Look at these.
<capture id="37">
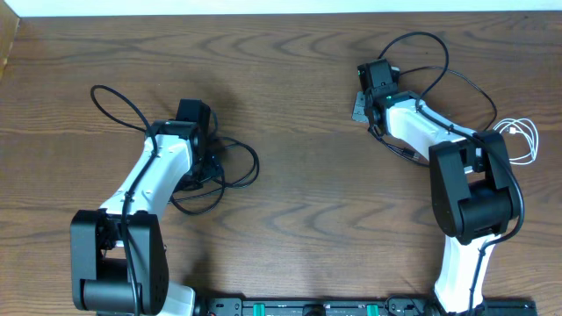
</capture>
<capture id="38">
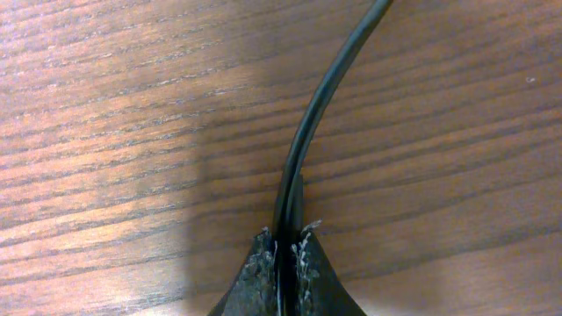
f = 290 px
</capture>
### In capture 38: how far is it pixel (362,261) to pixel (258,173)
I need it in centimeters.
4.8

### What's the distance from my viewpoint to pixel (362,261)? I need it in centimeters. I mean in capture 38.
9.9

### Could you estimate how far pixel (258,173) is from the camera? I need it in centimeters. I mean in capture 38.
10.2

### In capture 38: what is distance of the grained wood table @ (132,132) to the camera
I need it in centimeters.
10.5

